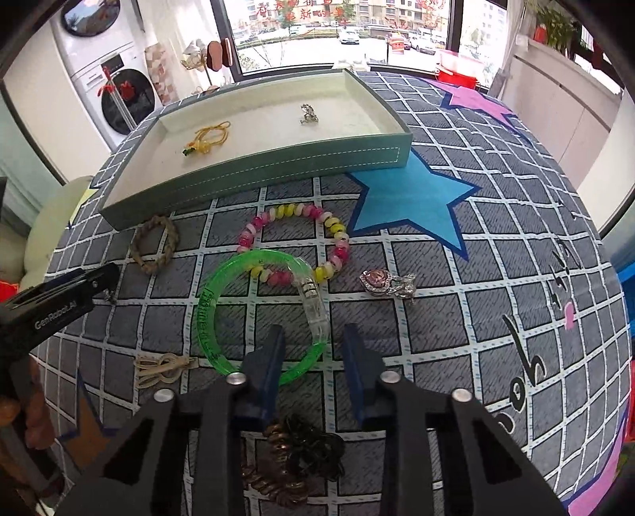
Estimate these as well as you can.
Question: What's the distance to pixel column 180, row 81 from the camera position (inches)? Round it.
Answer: 48

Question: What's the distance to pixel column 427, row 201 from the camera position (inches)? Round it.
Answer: 7

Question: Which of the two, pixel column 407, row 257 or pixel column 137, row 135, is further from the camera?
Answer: pixel column 137, row 135

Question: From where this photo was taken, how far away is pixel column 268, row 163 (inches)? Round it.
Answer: 7

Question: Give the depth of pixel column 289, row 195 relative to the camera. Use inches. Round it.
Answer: 7

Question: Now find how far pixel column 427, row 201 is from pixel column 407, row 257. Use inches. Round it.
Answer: 2

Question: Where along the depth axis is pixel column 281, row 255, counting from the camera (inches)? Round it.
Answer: 5

